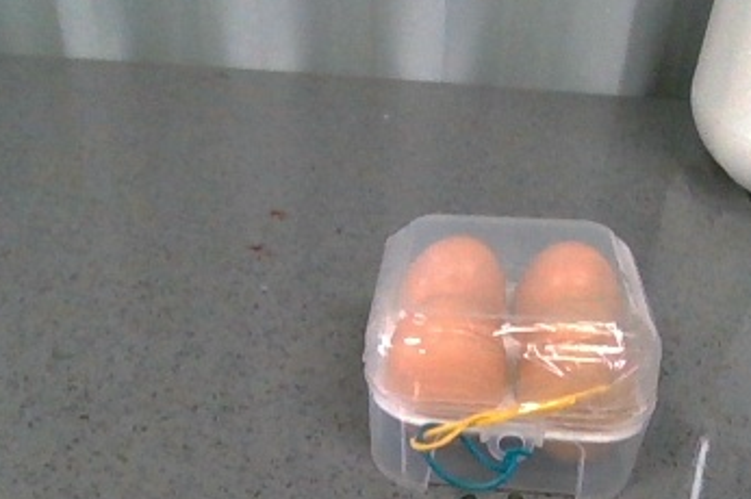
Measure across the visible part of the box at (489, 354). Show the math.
Real size: about 9.9 cm
Edge pixels: (368, 344), (657, 368)
Size in pixels = sqrt((657 - 368)^2 + (368 - 344)^2) = 290 px
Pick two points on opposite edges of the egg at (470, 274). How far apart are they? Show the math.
Real size: about 3.6 cm
Edge pixels: (408, 270), (504, 277)
Size in pixels = sqrt((504 - 408)^2 + (277 - 270)^2) = 96 px
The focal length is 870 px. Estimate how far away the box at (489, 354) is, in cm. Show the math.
Depth = focal length * real size / size in pixels = 870 * 9.9 / 290 = 29.7 cm
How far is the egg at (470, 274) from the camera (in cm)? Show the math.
Depth = focal length * real size / size in pixels = 870 * 3.6 / 96 = 32.6 cm
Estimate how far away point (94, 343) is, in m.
0.378
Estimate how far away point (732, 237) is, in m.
0.507
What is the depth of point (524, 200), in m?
0.538
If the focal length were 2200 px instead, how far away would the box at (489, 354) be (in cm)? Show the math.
Depth = focal length * real size / size in pixels = 2200 * 9.9 / 290 = 75.1 cm
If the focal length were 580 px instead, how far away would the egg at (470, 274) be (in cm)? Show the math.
Depth = focal length * real size / size in pixels = 580 * 3.6 / 96 = 21.8 cm
